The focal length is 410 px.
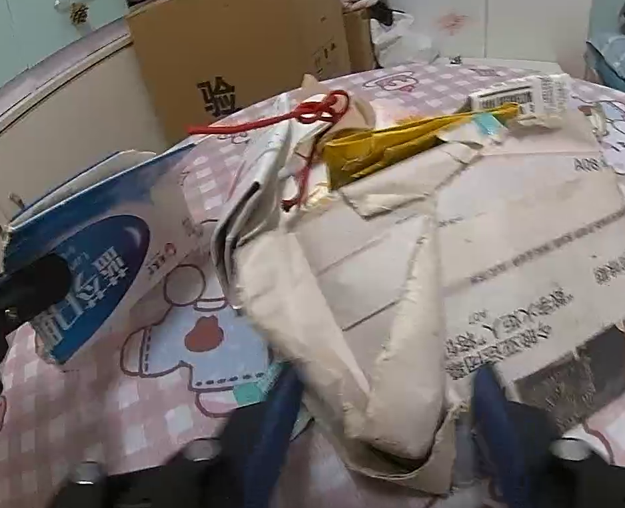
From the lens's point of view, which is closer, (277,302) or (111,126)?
(277,302)

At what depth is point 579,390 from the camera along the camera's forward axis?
110 millimetres

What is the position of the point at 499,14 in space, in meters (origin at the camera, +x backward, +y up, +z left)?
(-1.141, 0.845, -0.604)

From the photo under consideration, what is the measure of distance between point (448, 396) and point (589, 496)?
54mm

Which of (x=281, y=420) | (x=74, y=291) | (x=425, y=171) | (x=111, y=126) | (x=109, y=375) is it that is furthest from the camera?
(x=111, y=126)

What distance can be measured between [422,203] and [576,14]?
1.480m

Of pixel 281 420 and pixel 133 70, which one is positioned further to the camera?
pixel 133 70

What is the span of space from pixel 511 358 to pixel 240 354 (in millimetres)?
112

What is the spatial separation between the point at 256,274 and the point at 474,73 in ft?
1.100

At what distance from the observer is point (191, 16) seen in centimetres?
78.3

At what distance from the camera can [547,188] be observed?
11.7 cm

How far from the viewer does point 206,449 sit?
0.080m

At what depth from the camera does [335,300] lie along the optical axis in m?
0.121

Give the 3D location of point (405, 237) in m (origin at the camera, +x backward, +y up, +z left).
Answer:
(-0.117, 0.005, -0.027)

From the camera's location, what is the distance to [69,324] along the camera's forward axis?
15.2 centimetres

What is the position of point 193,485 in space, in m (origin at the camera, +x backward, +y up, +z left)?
(-0.069, -0.044, 0.025)

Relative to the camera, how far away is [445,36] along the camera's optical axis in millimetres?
1271

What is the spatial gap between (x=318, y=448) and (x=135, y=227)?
0.121 m

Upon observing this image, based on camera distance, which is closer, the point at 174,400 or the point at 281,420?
the point at 281,420

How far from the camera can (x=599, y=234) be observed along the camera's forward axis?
0.379ft

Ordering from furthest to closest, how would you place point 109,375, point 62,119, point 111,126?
point 111,126, point 62,119, point 109,375

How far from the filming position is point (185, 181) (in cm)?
30.3

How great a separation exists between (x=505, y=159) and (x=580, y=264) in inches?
1.69
